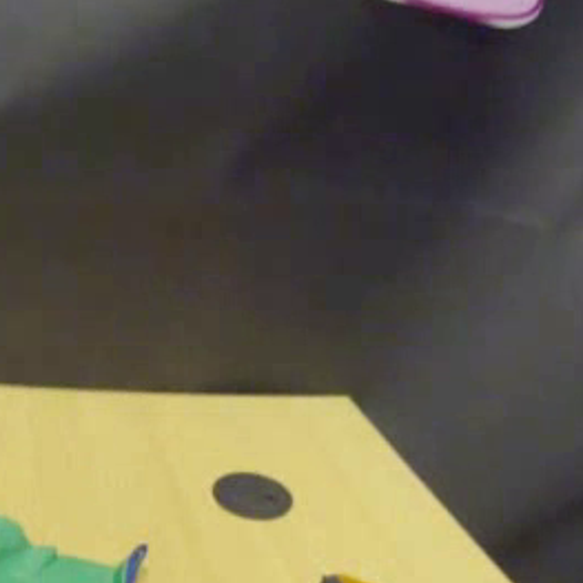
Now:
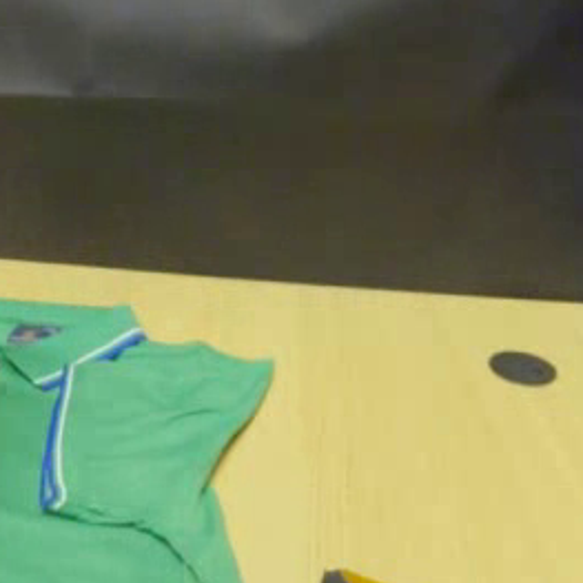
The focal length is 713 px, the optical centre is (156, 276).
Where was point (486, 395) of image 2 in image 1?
[205, 526]
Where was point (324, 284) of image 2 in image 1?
[14, 388]
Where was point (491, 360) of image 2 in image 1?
[214, 485]
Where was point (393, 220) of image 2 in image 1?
[94, 316]
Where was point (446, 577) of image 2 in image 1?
out of view
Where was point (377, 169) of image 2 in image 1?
[76, 258]
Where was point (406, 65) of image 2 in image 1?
[119, 134]
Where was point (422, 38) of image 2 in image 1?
[142, 102]
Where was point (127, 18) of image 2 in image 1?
out of view
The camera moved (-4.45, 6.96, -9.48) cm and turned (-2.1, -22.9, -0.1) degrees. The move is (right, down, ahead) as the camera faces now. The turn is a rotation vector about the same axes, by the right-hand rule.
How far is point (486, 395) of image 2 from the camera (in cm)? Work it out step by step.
Same point in image 1: (205, 526)
Lens distortion: too large to triangulate
Depth ≈ 45.6 cm
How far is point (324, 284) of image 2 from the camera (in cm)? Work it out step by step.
Same point in image 1: (14, 388)
Lens distortion: too large to triangulate
Depth ≈ 63.5 cm
